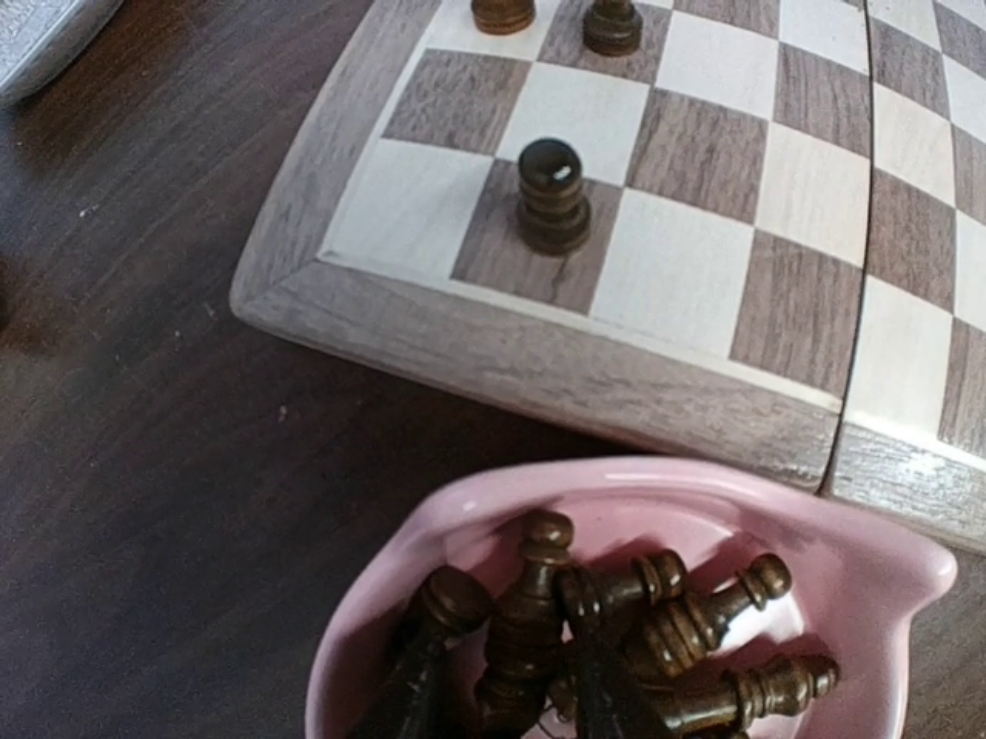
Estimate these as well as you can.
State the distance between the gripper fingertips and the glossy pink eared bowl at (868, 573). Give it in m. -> 0.067
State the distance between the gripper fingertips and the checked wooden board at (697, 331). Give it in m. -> 0.074
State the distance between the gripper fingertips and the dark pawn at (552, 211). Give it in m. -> 0.084
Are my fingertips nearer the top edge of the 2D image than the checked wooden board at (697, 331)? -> no
